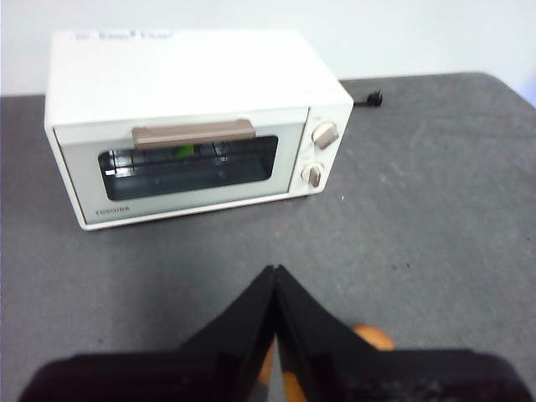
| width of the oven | 35.9 centimeters. |
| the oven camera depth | 46.6 centimeters. |
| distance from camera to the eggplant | 49.0 centimeters. |
